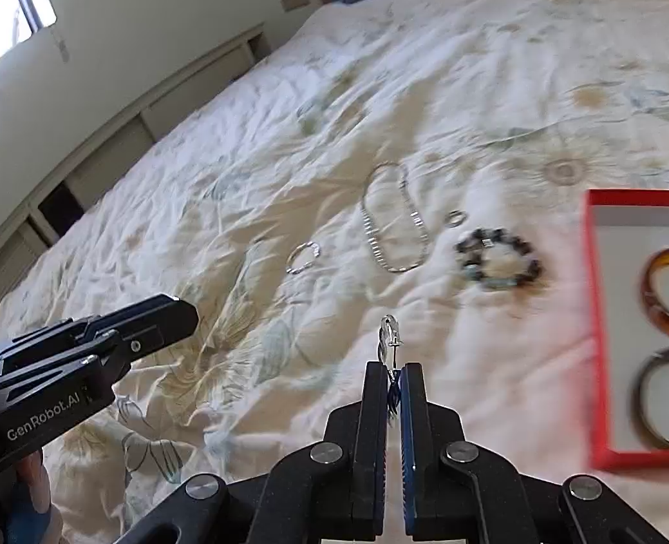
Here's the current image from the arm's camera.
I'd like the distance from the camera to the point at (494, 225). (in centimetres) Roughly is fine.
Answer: 32
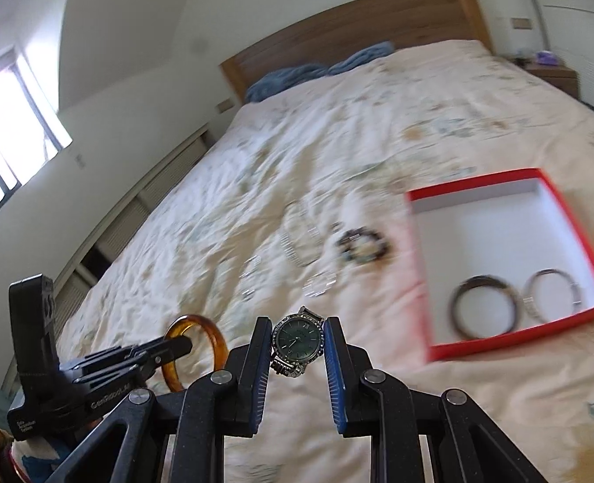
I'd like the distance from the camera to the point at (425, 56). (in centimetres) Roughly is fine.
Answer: 99
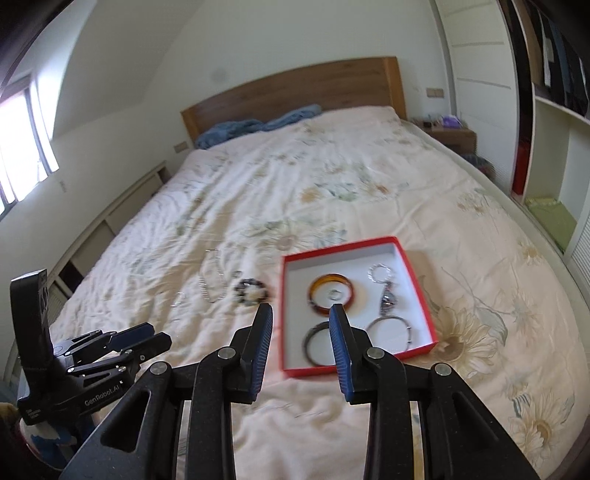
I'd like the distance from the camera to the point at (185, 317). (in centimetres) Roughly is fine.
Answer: 41
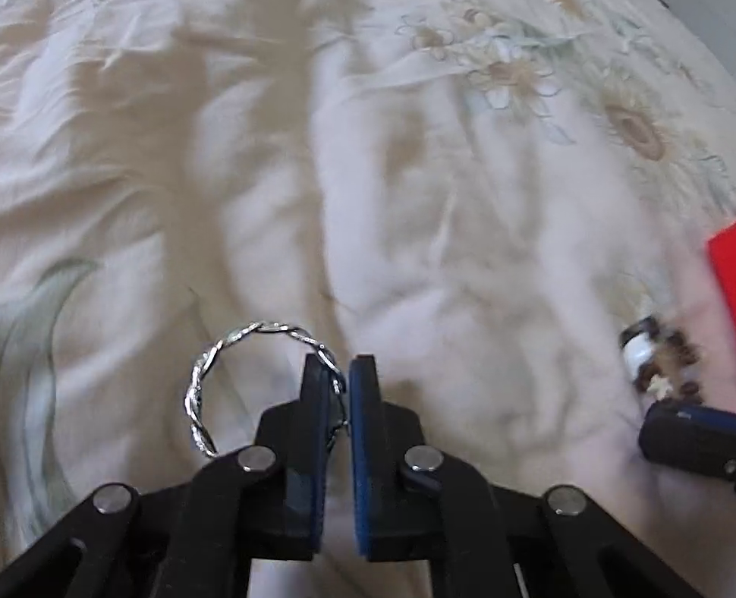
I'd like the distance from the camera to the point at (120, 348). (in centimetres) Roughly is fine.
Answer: 11
